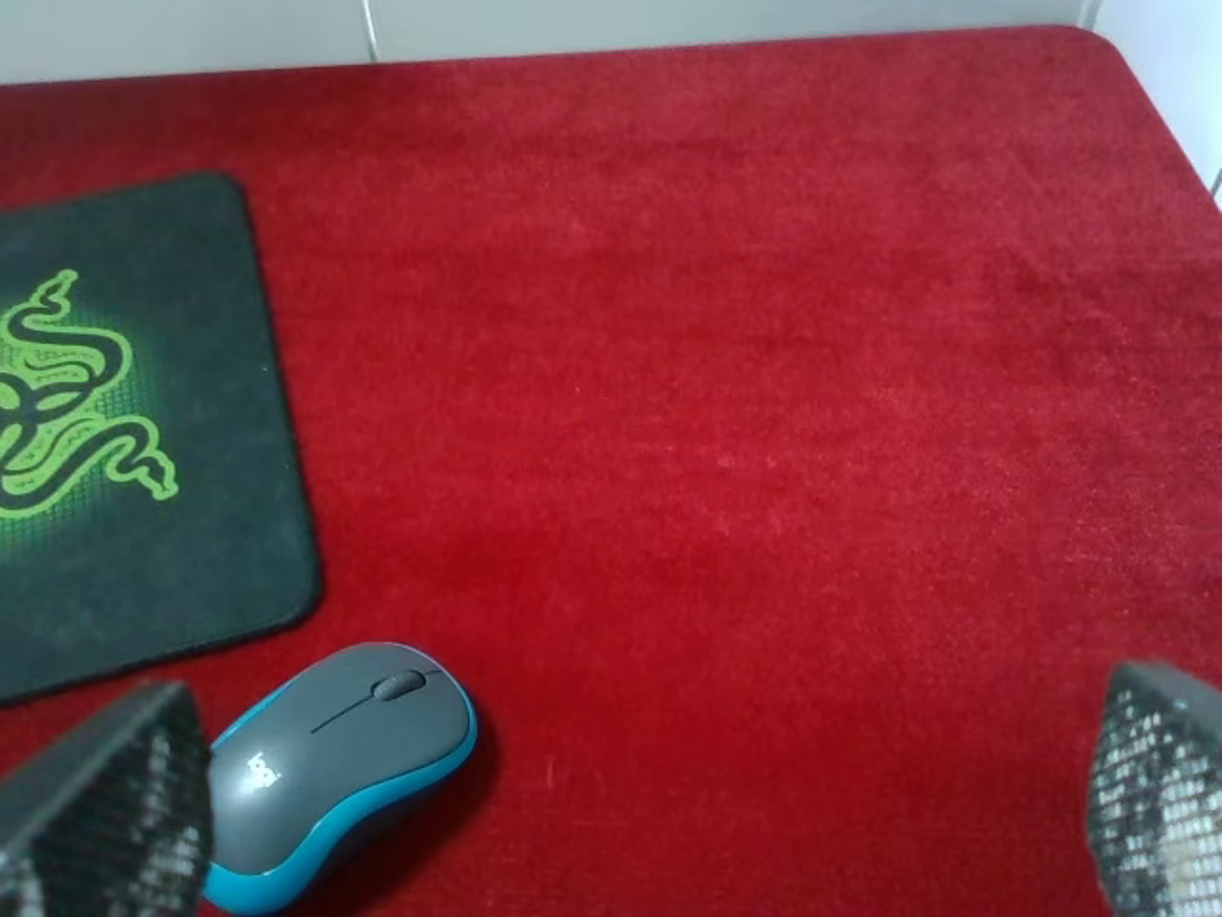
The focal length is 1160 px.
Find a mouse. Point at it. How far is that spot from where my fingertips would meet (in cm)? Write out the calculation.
Where the fingertips would meet: at (638, 749), depth ≈ 12.0 cm
Mouse: at (350, 744), depth ≈ 35.1 cm
Ahead = object depth − fingertip depth = 35.1 − 12.0 = 23.1 cm
Right of the fingertips ≈ -8.2 cm
Down from the fingertips ≈ 5.6 cm
Total distance = √(ahead² + right² + down²) = √(23.1² + (-8.2)² + 5.6²) = 25.1 cm
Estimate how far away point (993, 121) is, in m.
0.599
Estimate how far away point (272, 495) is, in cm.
45.1
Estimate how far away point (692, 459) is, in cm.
46.1
